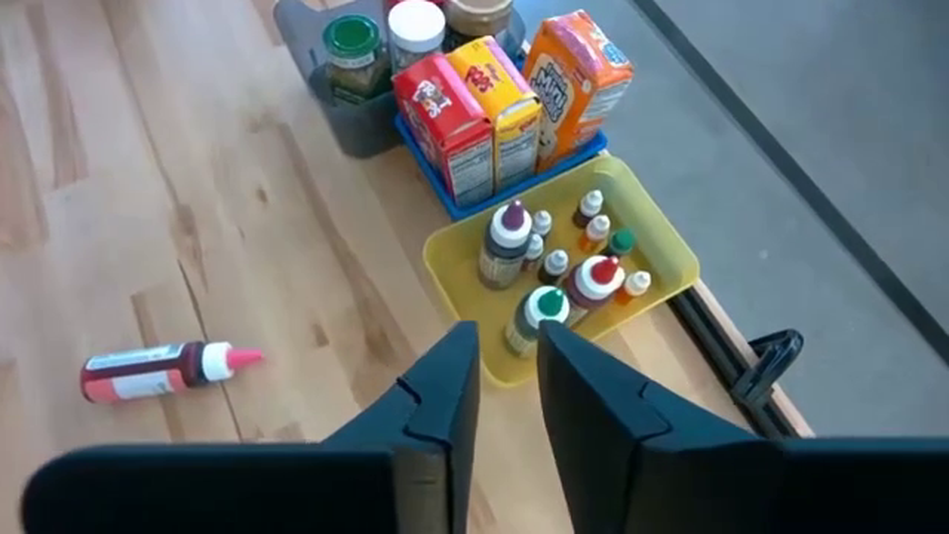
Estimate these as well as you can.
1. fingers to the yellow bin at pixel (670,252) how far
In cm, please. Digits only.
31.7
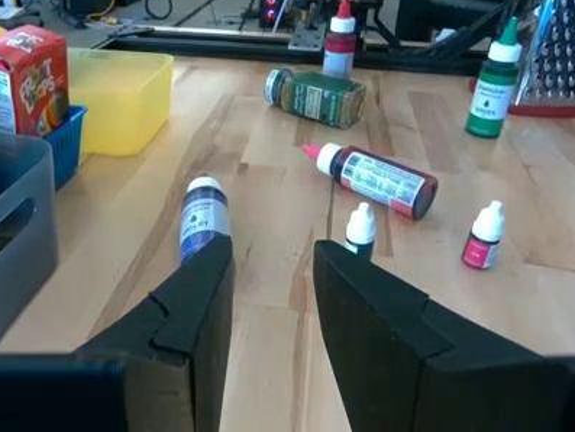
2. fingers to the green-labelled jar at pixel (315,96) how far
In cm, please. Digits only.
40.3
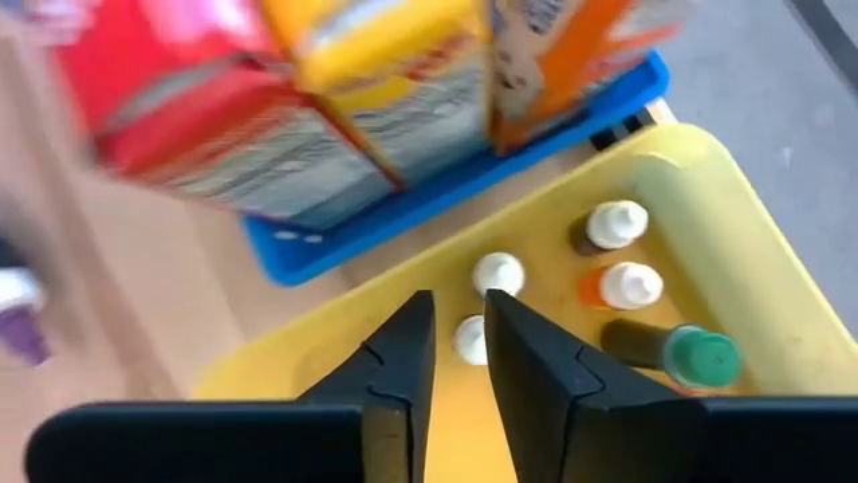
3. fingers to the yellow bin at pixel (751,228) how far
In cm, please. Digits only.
9.9
